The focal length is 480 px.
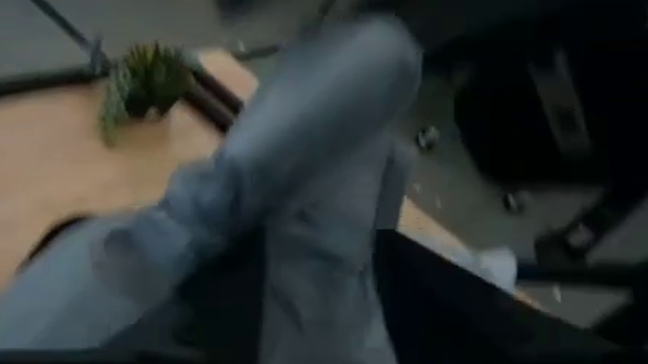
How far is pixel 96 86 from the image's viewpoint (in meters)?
0.714

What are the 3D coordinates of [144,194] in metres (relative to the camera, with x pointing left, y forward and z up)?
(0.231, 0.598, -0.016)

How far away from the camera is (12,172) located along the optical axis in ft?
1.752

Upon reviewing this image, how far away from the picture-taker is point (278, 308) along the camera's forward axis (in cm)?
10.6

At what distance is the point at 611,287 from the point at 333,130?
1.662ft

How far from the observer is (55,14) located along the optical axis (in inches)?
94.63

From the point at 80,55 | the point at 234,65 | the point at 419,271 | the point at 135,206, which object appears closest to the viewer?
the point at 419,271

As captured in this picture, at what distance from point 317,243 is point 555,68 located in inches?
3.50

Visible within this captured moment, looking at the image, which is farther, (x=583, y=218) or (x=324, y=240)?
(x=583, y=218)

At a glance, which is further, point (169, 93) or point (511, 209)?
point (511, 209)

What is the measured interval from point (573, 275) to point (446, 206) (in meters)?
2.005

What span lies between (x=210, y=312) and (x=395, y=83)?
2.49 inches

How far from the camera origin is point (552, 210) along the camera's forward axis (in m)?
2.900

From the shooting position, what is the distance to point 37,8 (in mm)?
2396

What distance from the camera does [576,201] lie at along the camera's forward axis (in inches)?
121.96

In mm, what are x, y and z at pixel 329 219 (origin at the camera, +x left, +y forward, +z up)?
(-1, 109, -8)

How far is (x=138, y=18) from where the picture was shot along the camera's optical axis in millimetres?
2697

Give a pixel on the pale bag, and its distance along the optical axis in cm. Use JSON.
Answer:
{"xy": [314, 341], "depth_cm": 11.0}
